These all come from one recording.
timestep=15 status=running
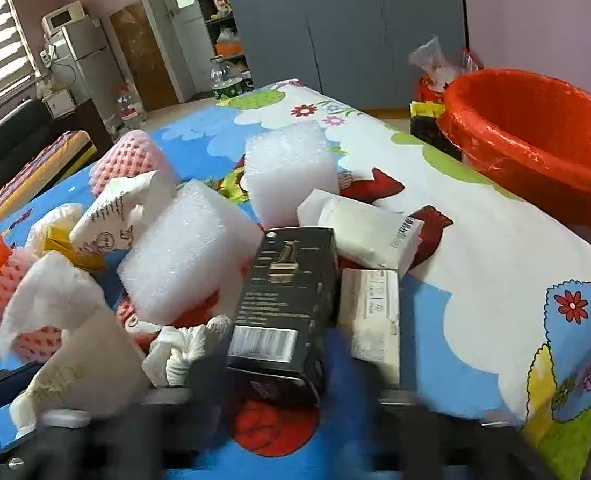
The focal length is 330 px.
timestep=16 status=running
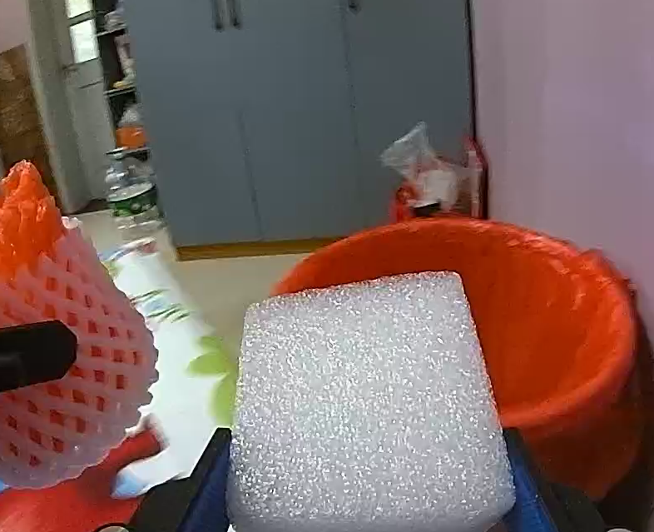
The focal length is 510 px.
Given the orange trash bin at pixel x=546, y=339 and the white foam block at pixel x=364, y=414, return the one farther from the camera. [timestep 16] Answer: The orange trash bin.
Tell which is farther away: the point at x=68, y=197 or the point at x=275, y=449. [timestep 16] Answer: The point at x=68, y=197.
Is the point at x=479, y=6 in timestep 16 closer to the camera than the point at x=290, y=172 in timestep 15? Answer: No.
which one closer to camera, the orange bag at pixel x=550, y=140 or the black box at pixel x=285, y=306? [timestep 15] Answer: The black box.
